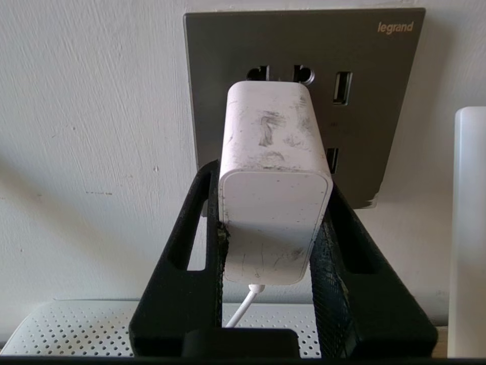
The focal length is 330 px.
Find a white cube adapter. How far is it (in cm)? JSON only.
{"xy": [274, 178], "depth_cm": 8.7}
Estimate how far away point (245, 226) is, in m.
0.10
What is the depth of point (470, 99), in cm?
14.1
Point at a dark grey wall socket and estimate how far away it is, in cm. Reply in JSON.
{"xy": [304, 45], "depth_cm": 12.0}
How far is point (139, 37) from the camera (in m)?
0.12
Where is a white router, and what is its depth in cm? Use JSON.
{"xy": [77, 324], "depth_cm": 18.8}
